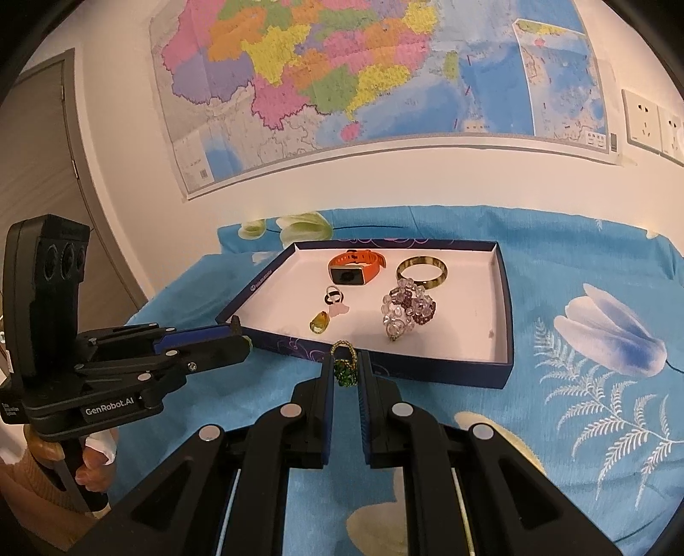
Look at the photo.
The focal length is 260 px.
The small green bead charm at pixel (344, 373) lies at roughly 13 centimeters from the camera.
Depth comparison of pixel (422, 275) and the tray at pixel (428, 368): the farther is pixel (422, 275).
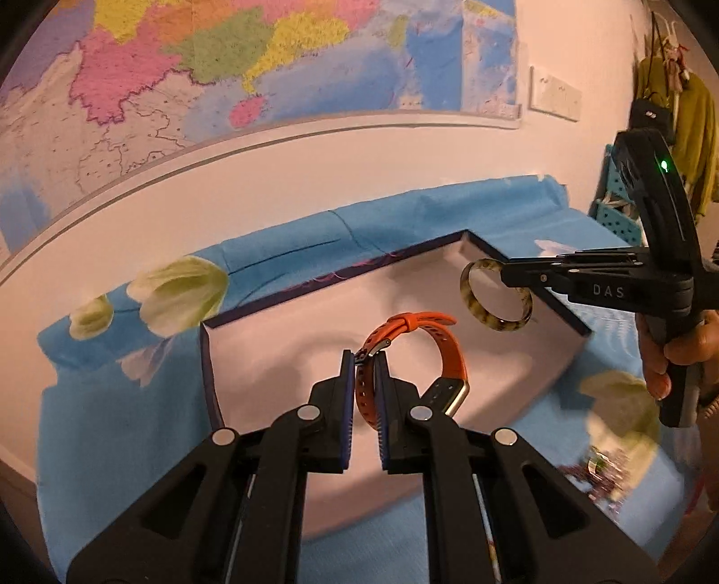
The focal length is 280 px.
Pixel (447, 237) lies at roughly 30 centimeters from the camera.
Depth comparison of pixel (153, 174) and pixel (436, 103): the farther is pixel (436, 103).
